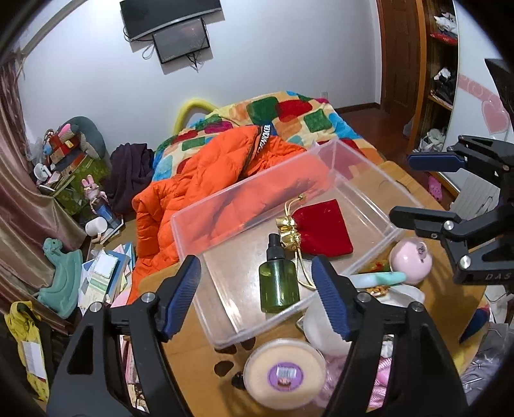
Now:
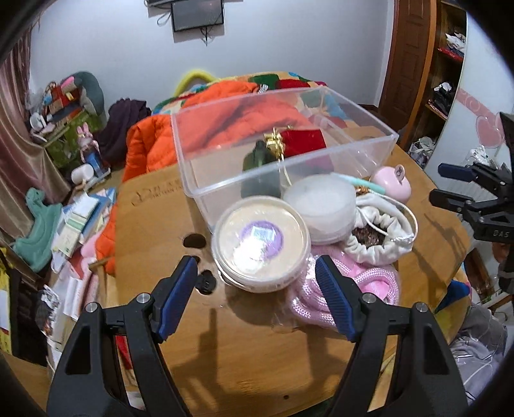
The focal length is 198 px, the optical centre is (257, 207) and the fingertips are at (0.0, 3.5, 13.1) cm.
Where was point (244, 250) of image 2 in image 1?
[271, 387]
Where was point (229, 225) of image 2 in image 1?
[256, 369]
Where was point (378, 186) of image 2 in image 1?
[398, 273]
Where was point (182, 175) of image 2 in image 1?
[200, 317]
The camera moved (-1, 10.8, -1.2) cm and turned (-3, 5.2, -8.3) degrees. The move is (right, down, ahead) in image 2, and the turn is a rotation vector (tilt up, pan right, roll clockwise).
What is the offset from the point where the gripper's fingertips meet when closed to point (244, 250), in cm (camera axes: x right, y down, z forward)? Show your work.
Match in image 1: (271, 387)
Lens distortion: too large to triangulate
Depth: about 12.6 cm
Right of the camera = (x - centre x) * depth / focal length = (244 - 257) * 12.6 / 198 = -0.8 cm
Down from the camera = (y - centre y) * depth / focal length = (250 - 207) * 12.6 / 198 = 2.7 cm
From the fingertips = (right, down, depth) - fingertips = (-0.8, 2.7, 12.6) - (0.0, 3.5, 13.1) = (-0.8, -0.8, -0.5) cm
Between the fingers? yes
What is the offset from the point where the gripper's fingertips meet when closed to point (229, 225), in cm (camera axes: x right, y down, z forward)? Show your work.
Match in image 1: (256, 369)
Lens distortion: too large to triangulate
Depth: about 13.6 cm
Right of the camera = (x - centre x) * depth / focal length = (229 - 257) * 13.6 / 198 = -1.9 cm
Down from the camera = (y - centre y) * depth / focal length = (225 - 207) * 13.6 / 198 = 1.2 cm
From the fingertips = (right, down, depth) - fingertips = (-1.9, 1.2, 13.6) - (0.0, 3.5, 13.1) = (-1.9, -2.3, 0.5) cm
Between the fingers? no
